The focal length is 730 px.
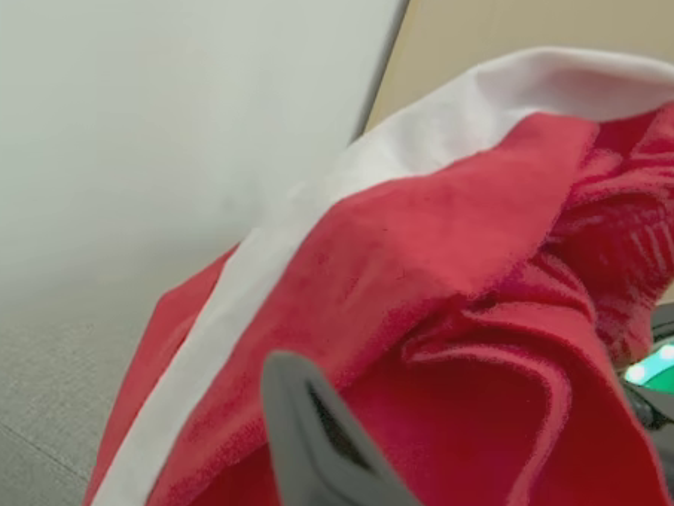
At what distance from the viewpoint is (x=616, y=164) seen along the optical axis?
18.0 cm

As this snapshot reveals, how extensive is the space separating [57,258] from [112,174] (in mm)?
133

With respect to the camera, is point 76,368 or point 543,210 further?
point 76,368

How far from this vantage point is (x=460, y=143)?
17.5 cm

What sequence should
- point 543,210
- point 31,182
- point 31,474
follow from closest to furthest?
point 543,210, point 31,474, point 31,182

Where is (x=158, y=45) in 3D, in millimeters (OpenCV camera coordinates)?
(-220, -266, 917)

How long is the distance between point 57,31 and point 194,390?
694mm

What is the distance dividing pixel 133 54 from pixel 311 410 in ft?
2.821

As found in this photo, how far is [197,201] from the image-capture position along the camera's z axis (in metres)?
1.160

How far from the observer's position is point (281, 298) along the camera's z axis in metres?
0.159

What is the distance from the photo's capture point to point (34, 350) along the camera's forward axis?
20.11 inches

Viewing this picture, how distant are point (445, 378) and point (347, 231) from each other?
34 mm

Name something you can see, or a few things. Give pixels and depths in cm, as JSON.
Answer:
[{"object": "cloth", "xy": [456, 348], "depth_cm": 14.3}]

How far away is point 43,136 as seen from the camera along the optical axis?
78.1 centimetres

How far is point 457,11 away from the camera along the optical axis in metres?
1.466

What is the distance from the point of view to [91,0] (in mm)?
775

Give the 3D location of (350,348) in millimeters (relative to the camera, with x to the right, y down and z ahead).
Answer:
(2, 18, 145)

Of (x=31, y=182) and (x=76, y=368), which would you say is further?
(x=31, y=182)
